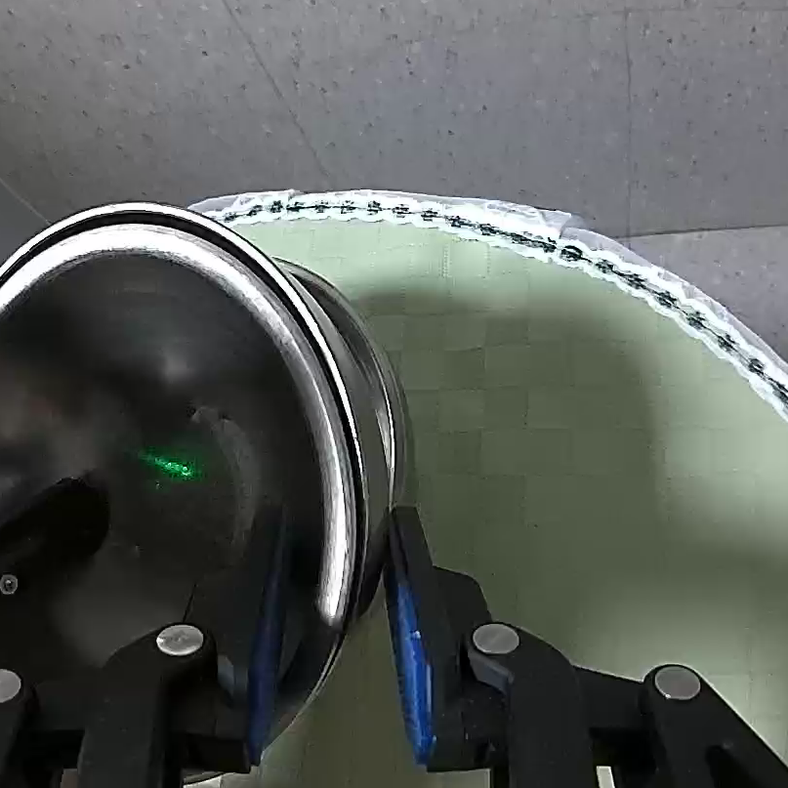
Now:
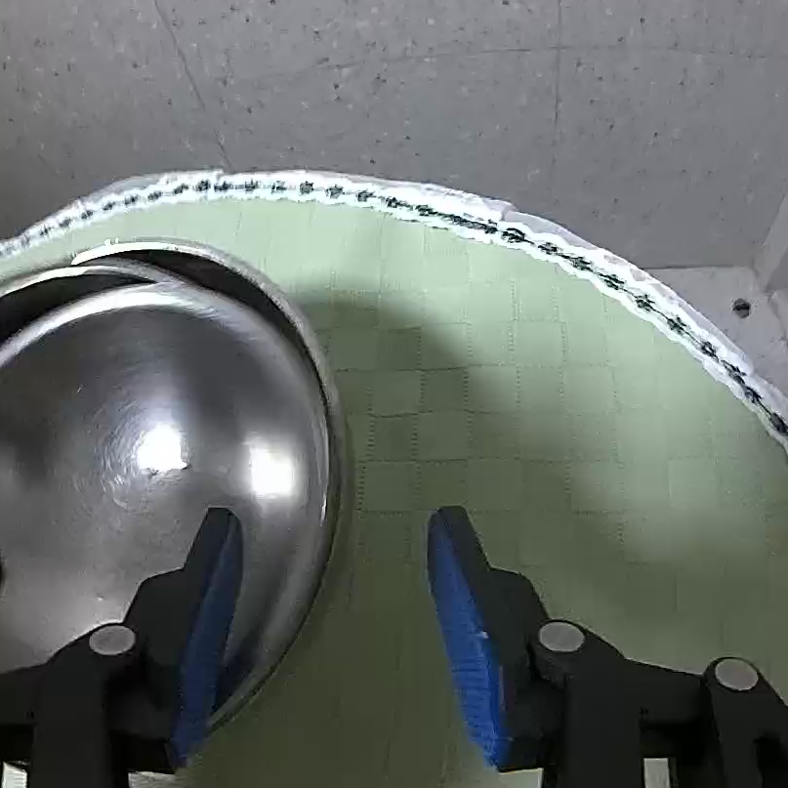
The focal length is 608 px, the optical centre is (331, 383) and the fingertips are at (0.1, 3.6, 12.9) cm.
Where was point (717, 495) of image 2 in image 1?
[757, 510]
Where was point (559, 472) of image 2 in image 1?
[611, 486]
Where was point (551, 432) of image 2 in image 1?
[605, 447]
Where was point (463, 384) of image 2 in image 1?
[523, 400]
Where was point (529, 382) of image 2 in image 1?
[585, 398]
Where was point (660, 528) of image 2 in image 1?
[703, 541]
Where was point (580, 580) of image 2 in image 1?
[625, 587]
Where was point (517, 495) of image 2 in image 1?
[571, 507]
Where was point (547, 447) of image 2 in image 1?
[601, 462]
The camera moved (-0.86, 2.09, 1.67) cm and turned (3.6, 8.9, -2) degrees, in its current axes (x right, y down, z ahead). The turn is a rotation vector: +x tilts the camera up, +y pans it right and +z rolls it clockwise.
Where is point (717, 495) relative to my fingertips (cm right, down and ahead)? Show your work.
Same point in image 1: (757, 510)
Lens distortion: too large to triangulate
Depth by eye ~ 15.5 cm
Right of the camera ~ 11.7 cm
Down from the camera ~ 3.4 cm
From the fingertips = (right, down, depth) - fingertips = (11.7, 3.4, 15.5) - (0.1, 3.6, 12.9) = (11.6, -0.2, 2.6) cm
Would the fingertips close on that exact spot? no
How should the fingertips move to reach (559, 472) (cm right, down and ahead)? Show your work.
Same point in image 1: (611, 486)
Lens distortion: too large to triangulate
Depth by eye ~ 17.2 cm
Right of the camera ~ 6.8 cm
Down from the camera ~ 2.7 cm
From the fingertips = (right, down, depth) - fingertips = (6.8, 2.7, 17.2) - (0.1, 3.6, 12.9) = (6.7, -0.9, 4.3) cm
Would the fingertips close on that exact spot? no
